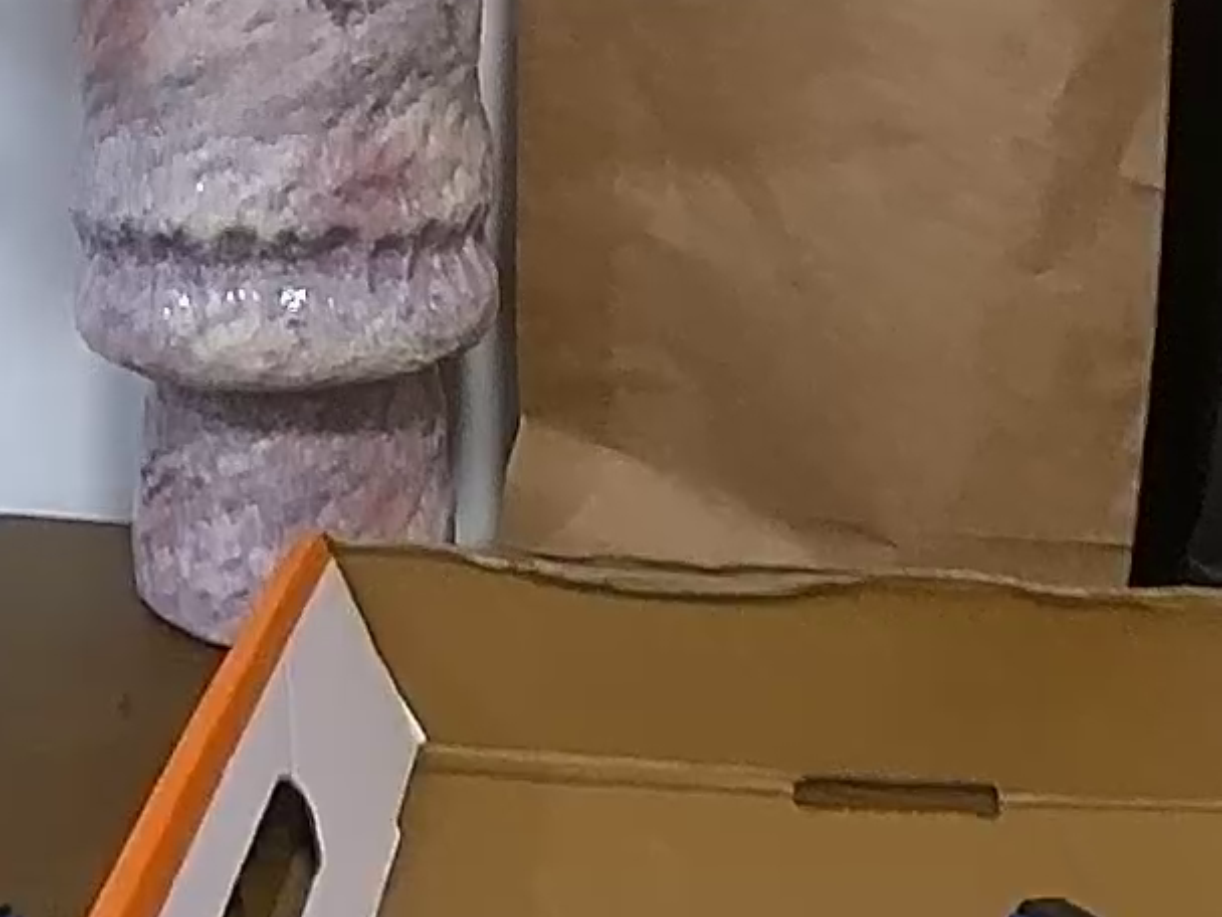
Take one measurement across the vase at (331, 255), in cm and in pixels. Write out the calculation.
Actual size ≈ 12.5 cm
Endpoints: (82, 261), (492, 252)
Apparent size = √((492 − 82)² + (261 − 252)²) = 410 px
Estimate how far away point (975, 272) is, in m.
0.43
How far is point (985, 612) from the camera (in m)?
0.39
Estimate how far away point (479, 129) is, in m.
0.45
